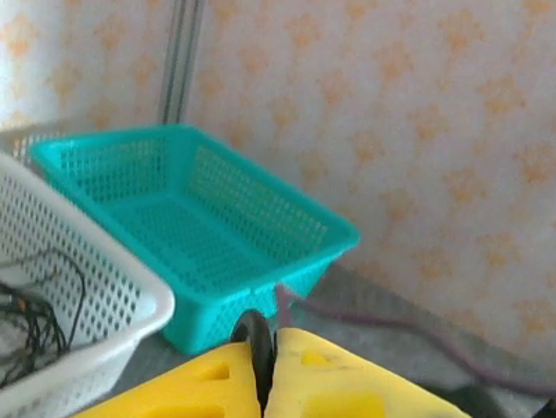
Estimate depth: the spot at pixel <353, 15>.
The range from the camera to the spot at pixel <353, 15> is 28.2 in.

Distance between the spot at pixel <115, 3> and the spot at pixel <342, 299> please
distance from the spot at pixel <115, 3> to the spot at pixel <342, 299> is roughly 19.9 in

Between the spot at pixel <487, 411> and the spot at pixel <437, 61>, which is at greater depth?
In this photo, of the spot at pixel <487, 411> and the spot at pixel <437, 61>, the more distant one is the spot at pixel <437, 61>.

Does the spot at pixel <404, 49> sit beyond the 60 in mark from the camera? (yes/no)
No.

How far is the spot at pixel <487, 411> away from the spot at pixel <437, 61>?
The spot at pixel <487, 411> and the spot at pixel <437, 61> are 21.3 in apart.

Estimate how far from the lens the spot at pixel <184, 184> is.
In this image, the depth of the spot at pixel <184, 184> is roughly 32.4 in.

